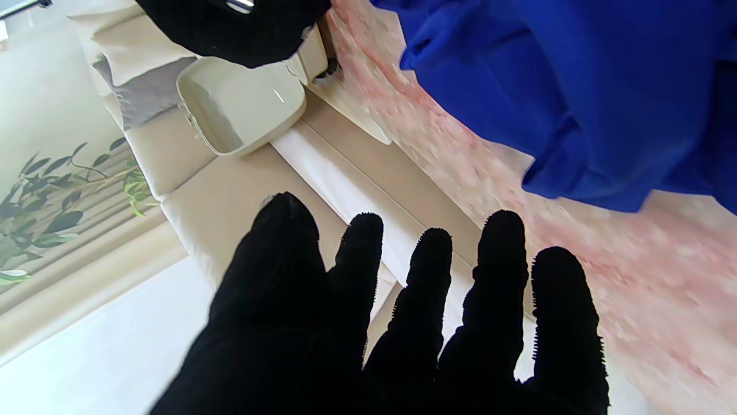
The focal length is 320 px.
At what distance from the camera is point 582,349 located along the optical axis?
3.71 inches

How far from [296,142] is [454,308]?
37.5cm

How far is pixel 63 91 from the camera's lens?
73.7 centimetres

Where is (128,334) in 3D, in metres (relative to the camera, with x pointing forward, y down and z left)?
(0.486, 0.190, 0.380)

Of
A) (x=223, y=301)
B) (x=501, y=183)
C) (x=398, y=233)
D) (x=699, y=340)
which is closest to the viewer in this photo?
(x=223, y=301)

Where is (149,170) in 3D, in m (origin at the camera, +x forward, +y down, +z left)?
(0.544, -0.073, 0.386)

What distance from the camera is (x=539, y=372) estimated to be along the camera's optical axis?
96 millimetres

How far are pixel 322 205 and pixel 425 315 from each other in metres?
0.407

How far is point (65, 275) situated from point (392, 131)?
24.61 inches

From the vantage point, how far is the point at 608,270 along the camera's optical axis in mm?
273

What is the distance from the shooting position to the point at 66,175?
2.103 feet

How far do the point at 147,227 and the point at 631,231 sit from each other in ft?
2.139

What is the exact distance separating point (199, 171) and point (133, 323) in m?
0.260

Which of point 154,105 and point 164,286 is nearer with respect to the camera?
point 164,286

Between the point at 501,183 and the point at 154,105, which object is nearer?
the point at 501,183

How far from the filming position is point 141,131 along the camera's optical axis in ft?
1.938

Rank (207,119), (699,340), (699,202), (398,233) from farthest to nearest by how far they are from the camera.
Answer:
(207,119) → (398,233) → (699,340) → (699,202)

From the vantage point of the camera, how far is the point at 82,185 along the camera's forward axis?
0.624 meters

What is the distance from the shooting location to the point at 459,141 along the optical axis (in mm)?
358

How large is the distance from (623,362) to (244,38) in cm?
46.2

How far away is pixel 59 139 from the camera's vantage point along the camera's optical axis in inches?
26.70

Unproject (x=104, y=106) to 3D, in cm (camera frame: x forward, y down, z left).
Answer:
(68.6, -23.5, 59.1)
